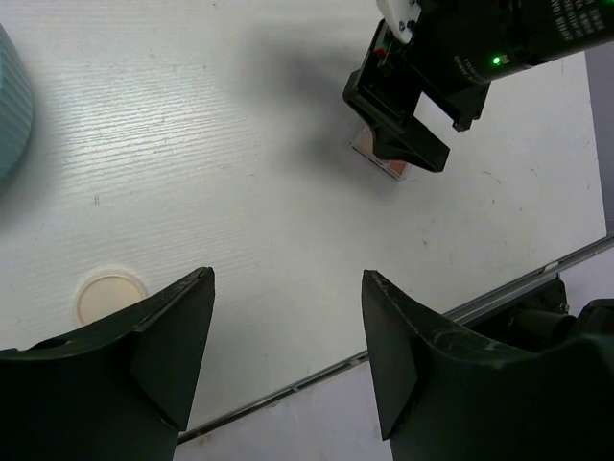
The z-distance from the camera to the surface at <174, 18> is 30.0cm.
The surface at <255, 163> lies at roughly 33.2cm from the camera.
The surface at <316, 366> is at a depth of 36.3cm.
The distance from the camera to the surface at <532, 319> is 43.6cm.
The range from the camera to the surface at <347, 329> is 37.6cm.
